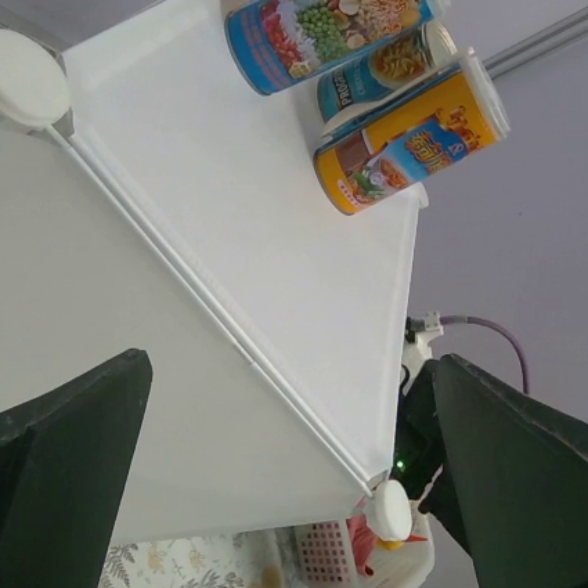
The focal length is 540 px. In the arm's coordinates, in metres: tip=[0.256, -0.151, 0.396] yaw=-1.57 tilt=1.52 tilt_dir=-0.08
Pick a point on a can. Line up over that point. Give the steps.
Can: pixel (448, 115)
Going straight down, the gripper lands at: (114, 418)
Gap right in the image ≈ 0.157 m
Gap up in the image ≈ 0.258 m
Image right, in the arm's axes = (cos(yaw), sin(yaw)) = (cos(-1.57), sin(-1.57)) = (0.001, -1.000)
Image up, in the arm's axes = (-sin(yaw), cos(yaw)) = (1.000, 0.001)
Move = gap right × image right + gap up × image up = 0.157 × (0.001, -1.000) + 0.258 × (1.000, 0.001) = (0.258, -0.157) m
Goal = tip + move = (0.256, -0.151) + (0.258, -0.157) = (0.514, -0.308) m
Distance to move = √(0.258² + (-0.157)²) = 0.302 m
Lined up before moving (within 0.02 m)? 0.302 ≥ 0.02, so no
